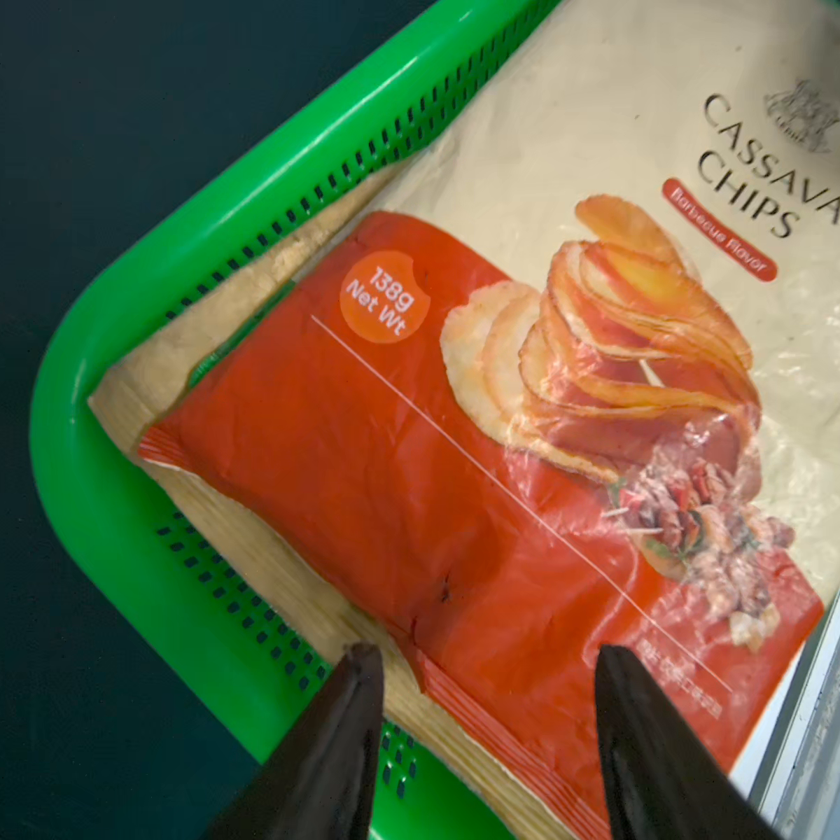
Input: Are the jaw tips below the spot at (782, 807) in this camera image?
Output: no
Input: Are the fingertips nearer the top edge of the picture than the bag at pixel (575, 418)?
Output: no
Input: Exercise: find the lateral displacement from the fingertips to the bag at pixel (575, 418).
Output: 0.026 m to the right
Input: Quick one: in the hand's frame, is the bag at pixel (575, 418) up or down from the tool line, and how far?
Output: 0.020 m up
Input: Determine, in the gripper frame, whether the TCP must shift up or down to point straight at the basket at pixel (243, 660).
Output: down
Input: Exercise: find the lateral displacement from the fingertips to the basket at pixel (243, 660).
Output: 0.082 m to the left
